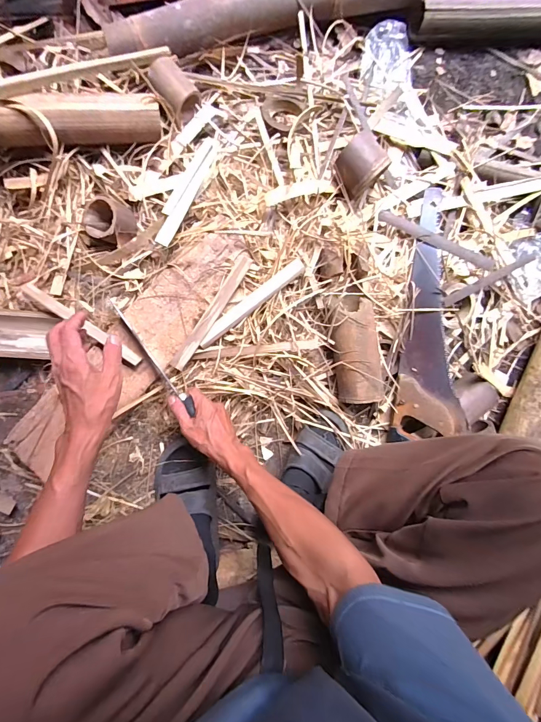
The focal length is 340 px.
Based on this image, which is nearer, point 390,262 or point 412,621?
point 412,621

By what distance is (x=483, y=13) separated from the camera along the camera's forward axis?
0.67 m

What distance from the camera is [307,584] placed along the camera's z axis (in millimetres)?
377

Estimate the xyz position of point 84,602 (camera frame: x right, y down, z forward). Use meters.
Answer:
(-0.116, 0.151, 0.215)

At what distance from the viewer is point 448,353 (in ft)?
2.29

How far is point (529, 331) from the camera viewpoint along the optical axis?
725 mm

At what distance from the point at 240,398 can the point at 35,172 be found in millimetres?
553

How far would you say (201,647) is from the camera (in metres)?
0.33

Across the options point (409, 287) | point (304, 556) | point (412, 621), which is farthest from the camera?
point (409, 287)

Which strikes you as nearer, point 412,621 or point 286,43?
point 412,621

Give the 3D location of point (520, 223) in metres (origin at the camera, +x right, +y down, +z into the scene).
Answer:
(0.516, -0.284, 0.711)

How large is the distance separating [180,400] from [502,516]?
1.434 ft

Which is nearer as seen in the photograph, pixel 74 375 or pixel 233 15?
pixel 74 375

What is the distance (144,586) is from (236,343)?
1.300 ft

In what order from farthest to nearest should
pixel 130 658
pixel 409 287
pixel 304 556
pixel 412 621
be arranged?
pixel 409 287 → pixel 304 556 → pixel 412 621 → pixel 130 658

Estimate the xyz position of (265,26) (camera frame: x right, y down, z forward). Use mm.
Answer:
(-9, -631, 649)

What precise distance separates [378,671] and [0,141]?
0.86 metres

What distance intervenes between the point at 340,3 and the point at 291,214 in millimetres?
424

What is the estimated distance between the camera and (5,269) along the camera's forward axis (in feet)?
2.11

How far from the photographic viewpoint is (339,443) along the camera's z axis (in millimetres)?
654

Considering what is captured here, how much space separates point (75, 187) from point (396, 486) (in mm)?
737

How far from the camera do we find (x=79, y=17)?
650 millimetres

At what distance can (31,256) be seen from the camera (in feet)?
2.08
